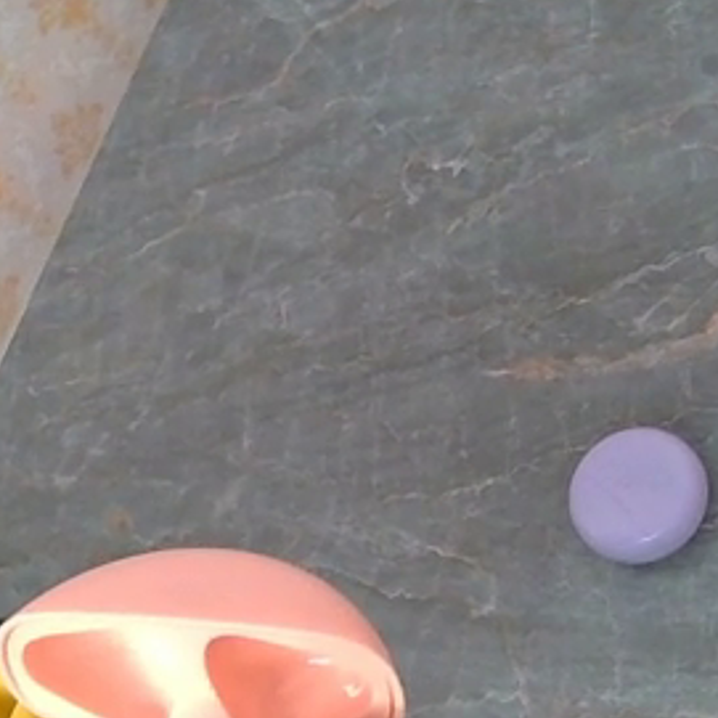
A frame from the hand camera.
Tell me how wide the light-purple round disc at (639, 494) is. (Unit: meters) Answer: Probably around 0.048m.
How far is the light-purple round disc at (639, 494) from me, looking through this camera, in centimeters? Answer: It's roughly 36.1cm from the lens.
